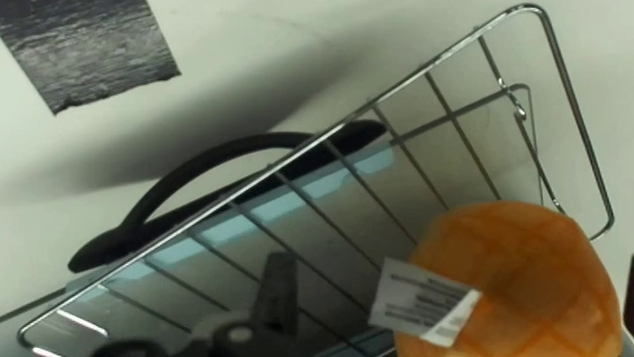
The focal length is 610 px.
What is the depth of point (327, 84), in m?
0.26
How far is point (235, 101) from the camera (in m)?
0.25
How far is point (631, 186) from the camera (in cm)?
37.3
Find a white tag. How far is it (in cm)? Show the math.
Pixel: (425, 303)
Endpoints: (377, 290), (468, 318)
Size in pixels = sqrt((468 - 377)**2 + (318 - 290)**2) = 95 px
Real size ~ 2.7 cm
Depth = focal length * real size / size in pixels = 610 * 2.7 / 95 = 17.3 cm
